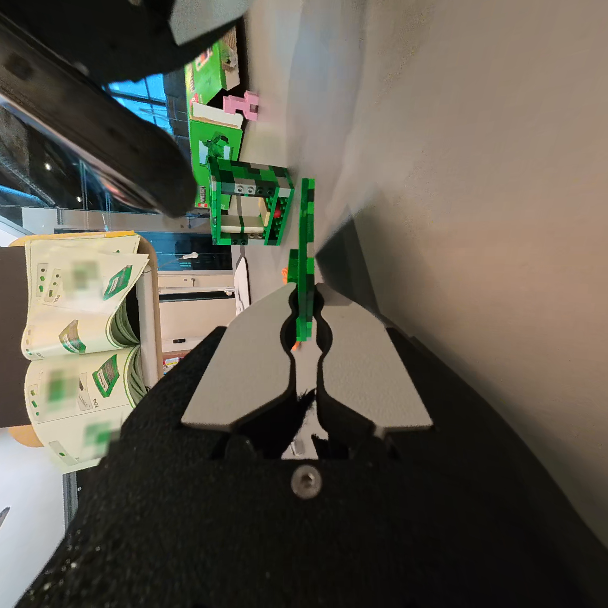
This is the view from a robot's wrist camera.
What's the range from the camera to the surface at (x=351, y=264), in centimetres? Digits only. 14
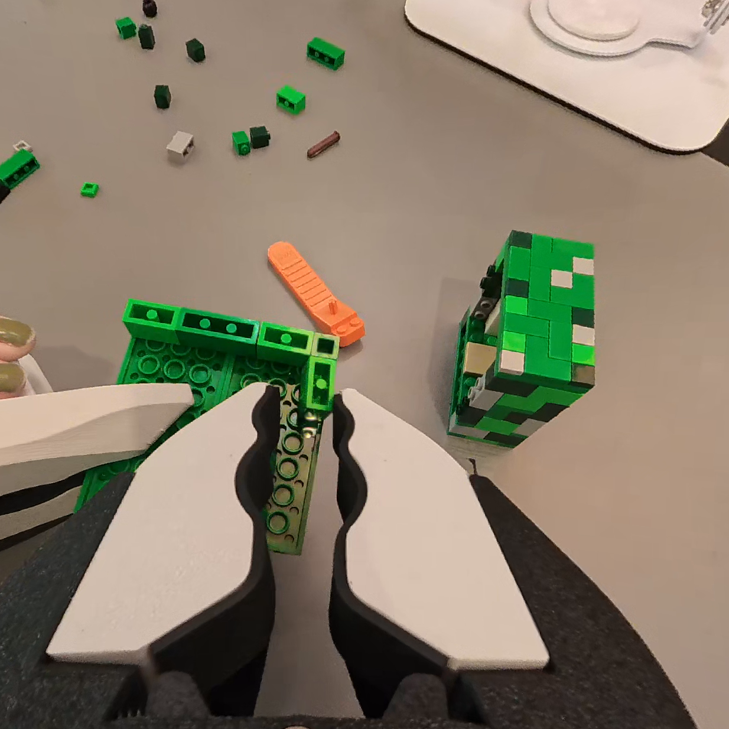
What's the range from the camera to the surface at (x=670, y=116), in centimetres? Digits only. 36
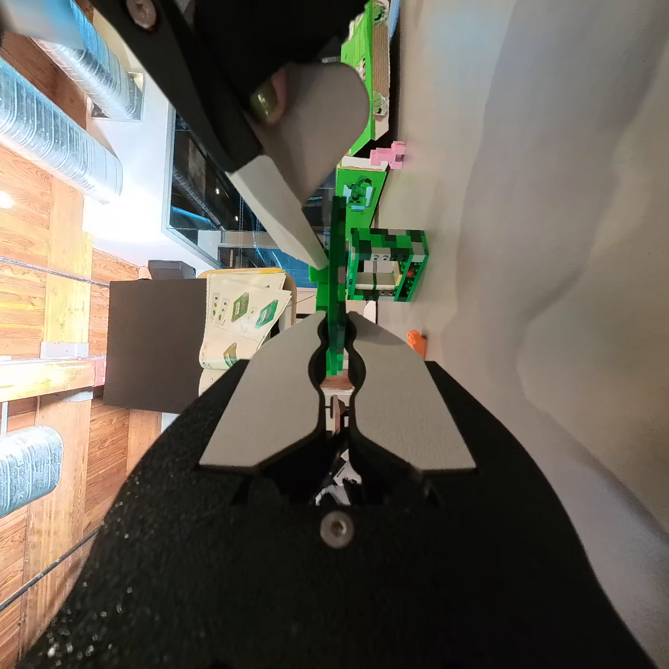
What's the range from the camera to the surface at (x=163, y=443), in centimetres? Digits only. 7
